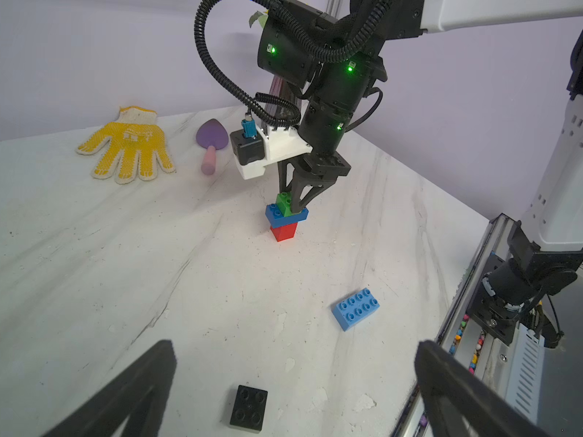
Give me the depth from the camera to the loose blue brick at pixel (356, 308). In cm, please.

35.1 centimetres, roughly.

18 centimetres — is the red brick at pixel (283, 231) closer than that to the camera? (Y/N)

N.

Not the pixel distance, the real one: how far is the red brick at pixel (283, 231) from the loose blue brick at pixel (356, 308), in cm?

Somewhere around 15.9 centimetres.

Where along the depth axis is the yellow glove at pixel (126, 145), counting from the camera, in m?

It's roughly 0.494 metres from the lens.

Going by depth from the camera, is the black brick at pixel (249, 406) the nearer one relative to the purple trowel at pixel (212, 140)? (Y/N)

Y.

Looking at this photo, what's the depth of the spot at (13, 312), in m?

Roughly 0.280 metres.

